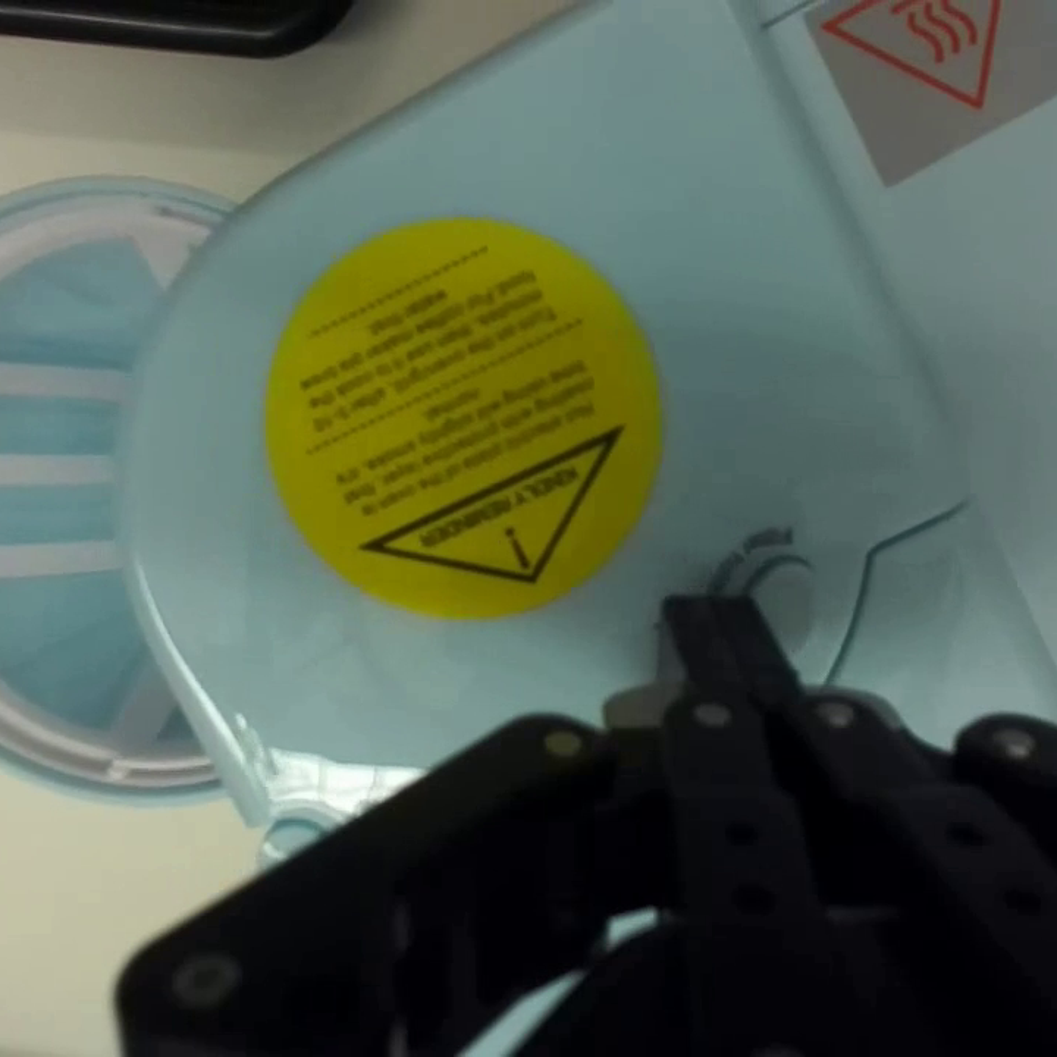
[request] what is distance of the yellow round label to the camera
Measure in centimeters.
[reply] It's 17.2 centimetres away.
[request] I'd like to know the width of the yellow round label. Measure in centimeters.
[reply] Close to 6.4 centimetres.
